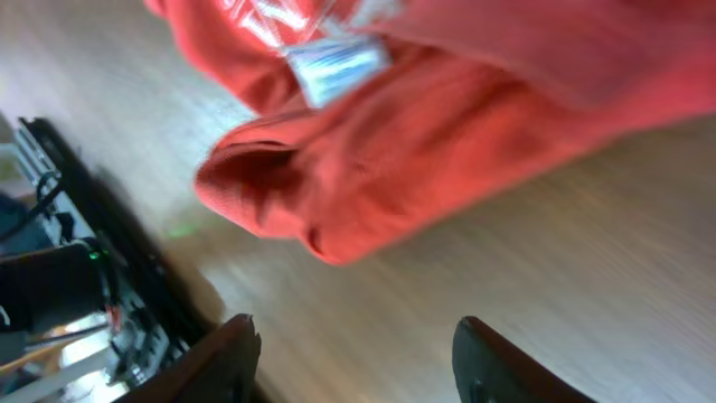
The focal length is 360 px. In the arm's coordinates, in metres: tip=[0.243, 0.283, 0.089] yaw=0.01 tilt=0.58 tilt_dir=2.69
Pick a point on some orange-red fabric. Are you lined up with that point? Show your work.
Orange-red fabric: pixel (455, 127)
Going straight down, the gripper lands at: (457, 239)
Error right in the picture ≈ 0.004 m
Error up in the picture ≈ 0.054 m
Picture right, in the arm's axes = (cos(yaw), sin(yaw)) = (cos(0.01), sin(0.01)) = (1.000, 0.010)
Picture up, in the arm's axes = (-sin(yaw), cos(yaw)) = (-0.010, 1.000)
Move = error right × picture right + error up × picture up = 0.004 × (1.000, 0.010) + 0.054 × (-0.010, 1.000) = (0.003, 0.054) m
New position = tip + move = (0.243, 0.283) + (0.003, 0.054) = (0.246, 0.337) m
Distance to move = √(0.003² + 0.054²) = 0.054 m
Lined up (within 0.02 m)? 0.054 ≥ 0.02, so no
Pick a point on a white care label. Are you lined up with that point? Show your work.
White care label: pixel (333, 63)
Going straight down, the gripper lands at: (457, 239)
Error right in the picture ≈ -0.052 m
Error up in the picture ≈ 0.083 m
Picture right, in the arm's axes = (cos(yaw), sin(yaw)) = (cos(0.01), sin(0.01)) = (1.000, 0.010)
Picture up, in the arm's axes = (-sin(yaw), cos(yaw)) = (-0.010, 1.000)
Move = error right × picture right + error up × picture up = -0.052 × (1.000, 0.010) + 0.083 × (-0.010, 1.000) = (-0.053, 0.082) m
New position = tip + move = (0.243, 0.283) + (-0.053, 0.082) = (0.190, 0.365) m
Distance to move = √((-0.053)² + 0.082²) = 0.098 m
Lined up (within 0.02 m)? 0.098 ≥ 0.02, so no
